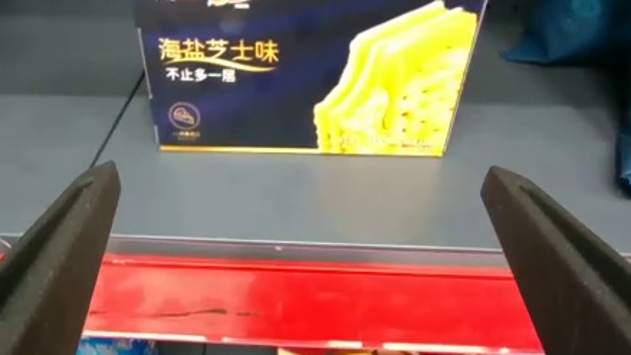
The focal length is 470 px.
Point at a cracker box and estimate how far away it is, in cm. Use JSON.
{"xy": [309, 30], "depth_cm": 22.6}
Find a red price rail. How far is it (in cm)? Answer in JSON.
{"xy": [306, 302], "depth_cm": 21.6}
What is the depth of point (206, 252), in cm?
21.6
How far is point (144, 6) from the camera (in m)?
0.223
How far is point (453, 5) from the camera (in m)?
0.214
